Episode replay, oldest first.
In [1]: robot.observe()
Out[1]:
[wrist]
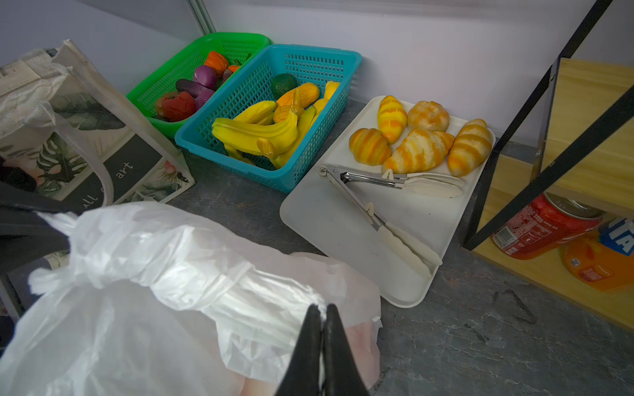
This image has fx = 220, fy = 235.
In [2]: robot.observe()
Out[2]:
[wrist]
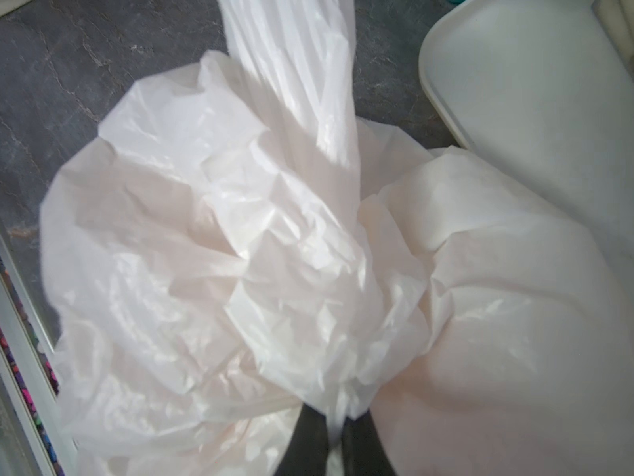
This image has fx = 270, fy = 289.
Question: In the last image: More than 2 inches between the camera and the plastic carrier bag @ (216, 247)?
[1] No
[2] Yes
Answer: 2

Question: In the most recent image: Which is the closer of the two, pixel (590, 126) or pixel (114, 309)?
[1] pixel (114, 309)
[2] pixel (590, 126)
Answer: 1

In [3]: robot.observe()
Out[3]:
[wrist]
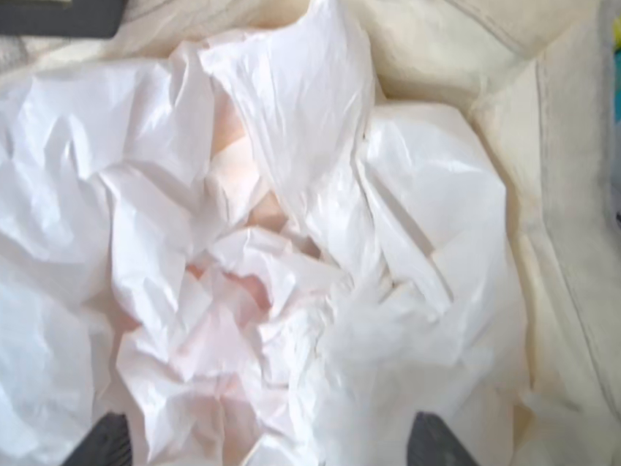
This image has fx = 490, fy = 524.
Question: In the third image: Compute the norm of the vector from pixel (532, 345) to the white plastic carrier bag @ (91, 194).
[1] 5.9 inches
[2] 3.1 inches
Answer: 1

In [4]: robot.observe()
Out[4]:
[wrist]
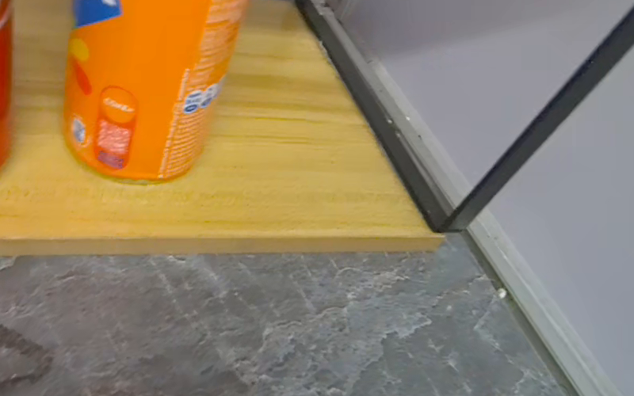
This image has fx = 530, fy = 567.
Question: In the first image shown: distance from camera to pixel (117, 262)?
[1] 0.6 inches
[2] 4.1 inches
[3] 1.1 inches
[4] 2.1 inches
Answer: 2

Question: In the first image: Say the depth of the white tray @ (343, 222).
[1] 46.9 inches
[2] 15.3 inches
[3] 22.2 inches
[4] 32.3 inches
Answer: 2

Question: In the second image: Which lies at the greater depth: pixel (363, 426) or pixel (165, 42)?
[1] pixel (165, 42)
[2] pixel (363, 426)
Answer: 1

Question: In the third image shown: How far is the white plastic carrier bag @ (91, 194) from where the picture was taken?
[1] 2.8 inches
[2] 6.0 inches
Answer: 2

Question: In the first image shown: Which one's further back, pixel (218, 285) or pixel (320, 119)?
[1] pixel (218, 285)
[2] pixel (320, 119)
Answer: 2

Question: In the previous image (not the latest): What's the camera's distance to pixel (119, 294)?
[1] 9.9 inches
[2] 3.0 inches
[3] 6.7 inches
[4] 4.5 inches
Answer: 3

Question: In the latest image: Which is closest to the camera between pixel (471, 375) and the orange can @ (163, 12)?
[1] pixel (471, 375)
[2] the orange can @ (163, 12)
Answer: 2

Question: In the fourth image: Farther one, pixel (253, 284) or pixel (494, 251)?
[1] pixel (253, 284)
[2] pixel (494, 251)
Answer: 2

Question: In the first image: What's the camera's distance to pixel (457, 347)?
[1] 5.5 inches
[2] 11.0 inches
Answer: 2

